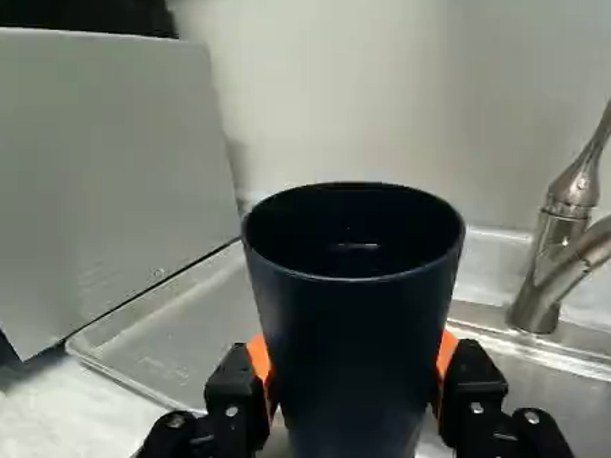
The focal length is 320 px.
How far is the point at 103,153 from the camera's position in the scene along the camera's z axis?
0.402 meters

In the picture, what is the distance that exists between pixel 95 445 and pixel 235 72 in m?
0.534

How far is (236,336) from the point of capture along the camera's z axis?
41.2 cm

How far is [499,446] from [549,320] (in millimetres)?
313

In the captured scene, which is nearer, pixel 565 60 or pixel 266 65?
pixel 565 60

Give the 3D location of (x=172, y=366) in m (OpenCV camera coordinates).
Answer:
(-0.146, 0.153, 0.367)

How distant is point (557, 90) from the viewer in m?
0.362

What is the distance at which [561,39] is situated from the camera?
34.9 centimetres

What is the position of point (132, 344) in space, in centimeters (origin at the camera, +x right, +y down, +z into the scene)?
(-20.8, 14.1, 41.0)

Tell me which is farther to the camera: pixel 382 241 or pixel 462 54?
pixel 462 54

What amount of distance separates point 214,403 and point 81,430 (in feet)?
0.919

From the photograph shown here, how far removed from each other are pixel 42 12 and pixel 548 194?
53.2cm

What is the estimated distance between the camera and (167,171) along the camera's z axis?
0.472 m

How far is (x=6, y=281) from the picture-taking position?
1.113 ft

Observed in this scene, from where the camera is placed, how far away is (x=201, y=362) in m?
0.370

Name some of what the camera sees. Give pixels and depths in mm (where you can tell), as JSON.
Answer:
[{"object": "dark cup", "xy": [359, 338]}, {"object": "shallow metal tray", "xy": [175, 346], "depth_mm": 402}]

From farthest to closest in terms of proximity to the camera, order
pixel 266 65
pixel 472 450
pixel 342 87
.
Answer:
1. pixel 266 65
2. pixel 342 87
3. pixel 472 450

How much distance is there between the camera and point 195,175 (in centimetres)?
51.3
